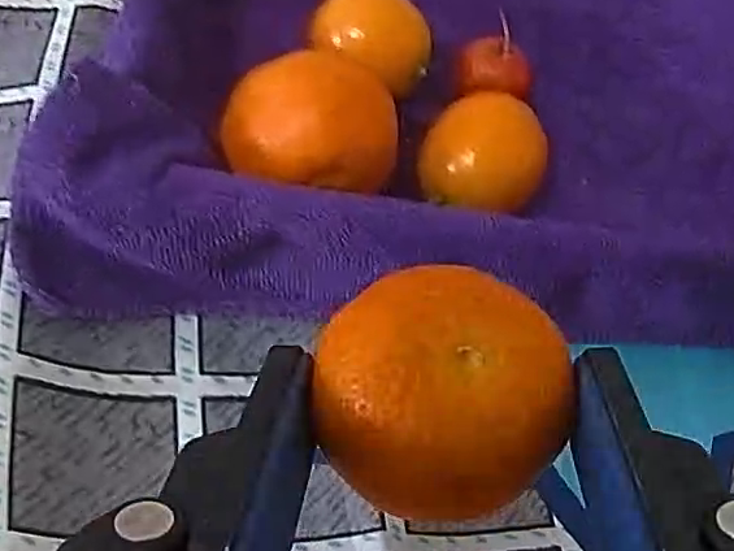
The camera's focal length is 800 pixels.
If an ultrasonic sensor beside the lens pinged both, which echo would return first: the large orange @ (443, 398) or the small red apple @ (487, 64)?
the large orange
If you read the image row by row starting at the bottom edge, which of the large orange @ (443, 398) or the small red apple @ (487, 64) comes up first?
the large orange
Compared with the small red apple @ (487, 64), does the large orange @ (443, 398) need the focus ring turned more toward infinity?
no
